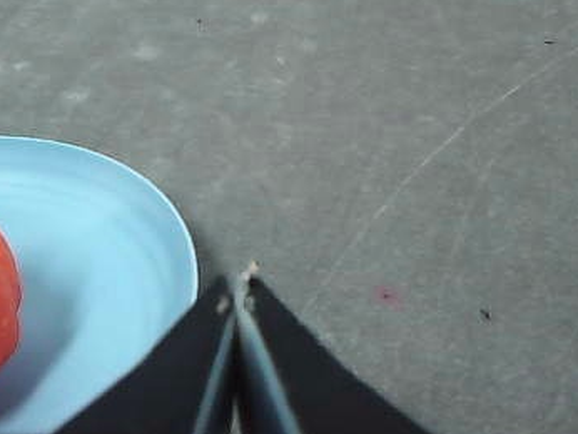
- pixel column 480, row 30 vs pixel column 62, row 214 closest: pixel column 62, row 214
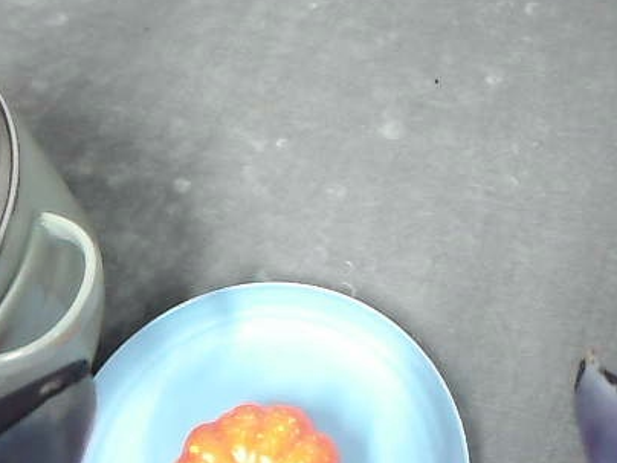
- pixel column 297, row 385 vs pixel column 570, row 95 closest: pixel column 297, row 385
